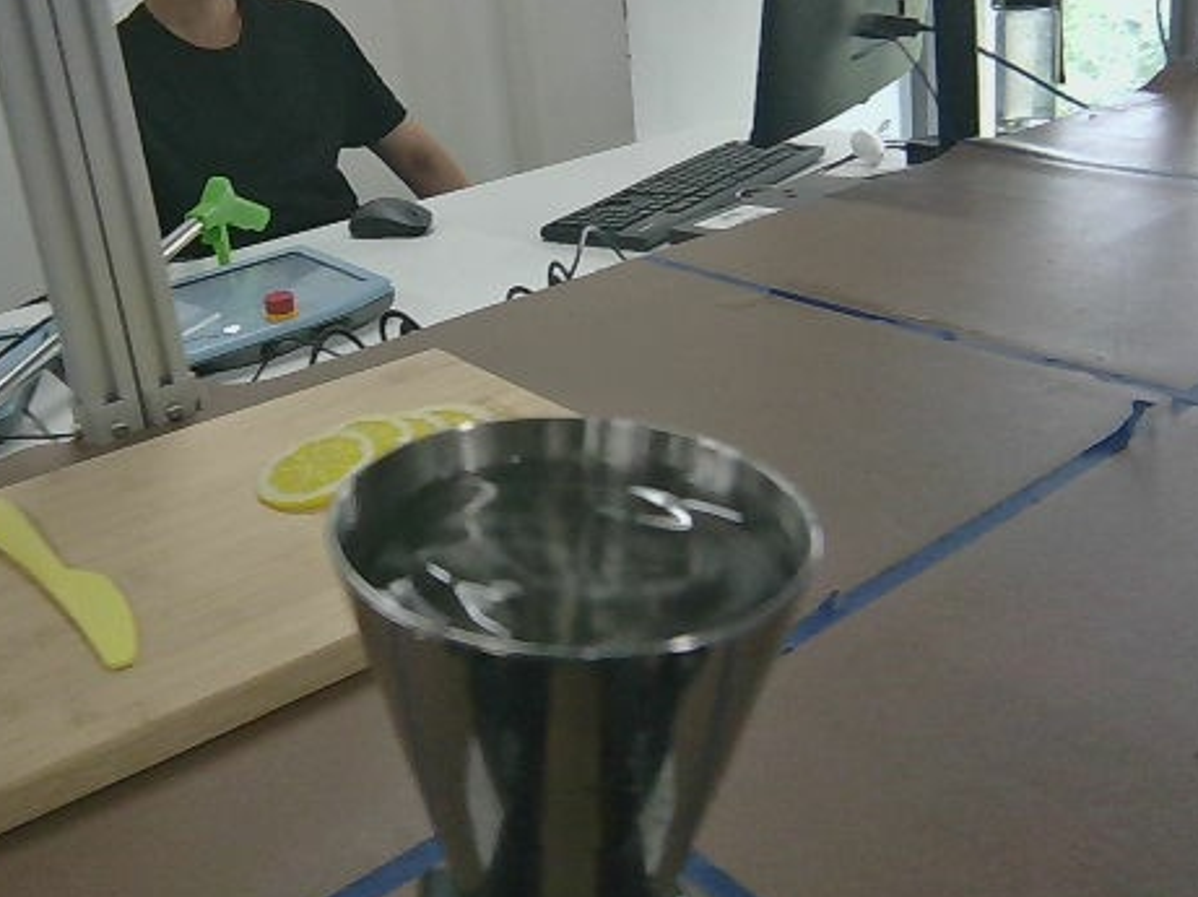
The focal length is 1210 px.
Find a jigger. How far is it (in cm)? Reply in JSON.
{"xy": [578, 588], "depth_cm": 13.6}
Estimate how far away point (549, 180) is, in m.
1.630
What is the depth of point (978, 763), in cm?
37.4
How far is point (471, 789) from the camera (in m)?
0.110
